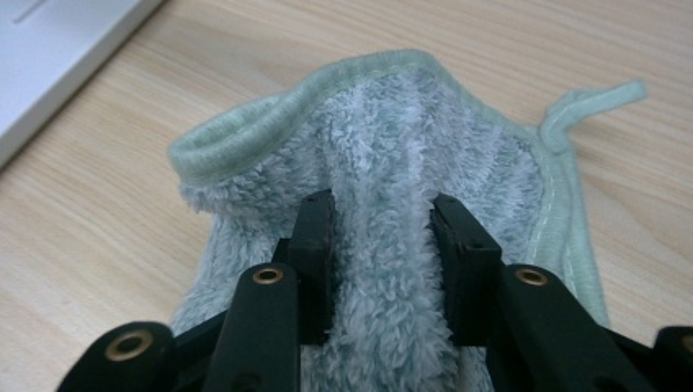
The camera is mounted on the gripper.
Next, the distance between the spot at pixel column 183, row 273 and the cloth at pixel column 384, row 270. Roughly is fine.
83 mm.
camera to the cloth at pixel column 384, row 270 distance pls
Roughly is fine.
76 mm.
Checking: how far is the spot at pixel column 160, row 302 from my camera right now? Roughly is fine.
120 mm.
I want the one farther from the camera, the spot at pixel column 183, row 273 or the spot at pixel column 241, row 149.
The spot at pixel column 183, row 273.
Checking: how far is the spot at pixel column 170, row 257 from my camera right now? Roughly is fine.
128 mm.
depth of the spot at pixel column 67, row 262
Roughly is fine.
125 mm.
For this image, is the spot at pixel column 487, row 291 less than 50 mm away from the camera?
No.
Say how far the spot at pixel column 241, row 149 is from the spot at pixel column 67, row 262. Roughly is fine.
88 mm.
